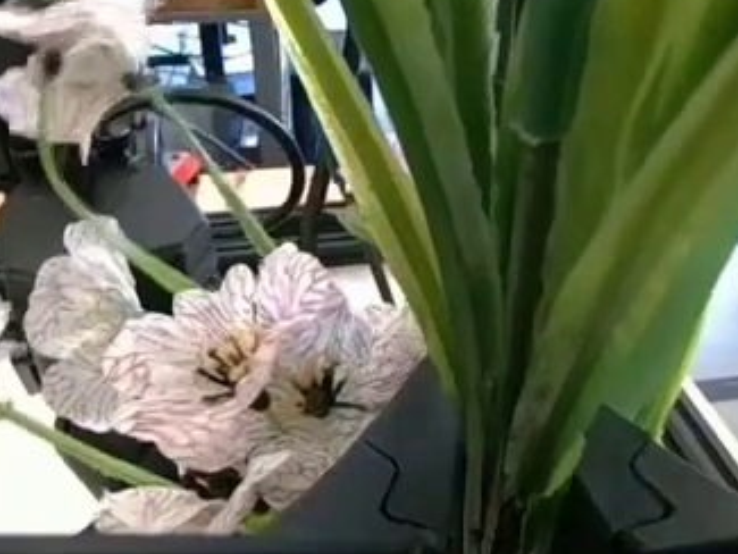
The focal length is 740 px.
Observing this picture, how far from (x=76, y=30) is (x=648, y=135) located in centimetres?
20.8

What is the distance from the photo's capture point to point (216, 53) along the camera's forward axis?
2.845m

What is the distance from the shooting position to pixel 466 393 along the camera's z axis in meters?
0.081

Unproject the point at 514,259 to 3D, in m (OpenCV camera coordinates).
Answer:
(0.015, -0.002, 0.074)

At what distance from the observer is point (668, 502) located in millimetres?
62

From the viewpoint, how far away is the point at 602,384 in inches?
2.92

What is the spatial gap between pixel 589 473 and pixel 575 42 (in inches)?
1.60

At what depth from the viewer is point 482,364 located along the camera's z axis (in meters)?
0.078

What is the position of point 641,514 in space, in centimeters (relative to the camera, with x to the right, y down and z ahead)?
(2.3, 2.0, 6.0)

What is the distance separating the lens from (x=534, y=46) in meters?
0.069

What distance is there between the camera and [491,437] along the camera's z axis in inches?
3.17

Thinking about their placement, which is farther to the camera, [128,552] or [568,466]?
[568,466]

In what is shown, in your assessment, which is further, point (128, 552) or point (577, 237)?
point (577, 237)

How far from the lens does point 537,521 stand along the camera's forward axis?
8.2cm

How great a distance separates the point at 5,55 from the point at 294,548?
0.850 ft

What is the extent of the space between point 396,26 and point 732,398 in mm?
1729

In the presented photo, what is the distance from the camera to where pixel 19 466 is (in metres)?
0.416

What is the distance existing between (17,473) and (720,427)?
1.258 ft

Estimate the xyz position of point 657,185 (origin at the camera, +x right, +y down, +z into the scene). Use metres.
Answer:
(0.026, -0.008, 0.064)
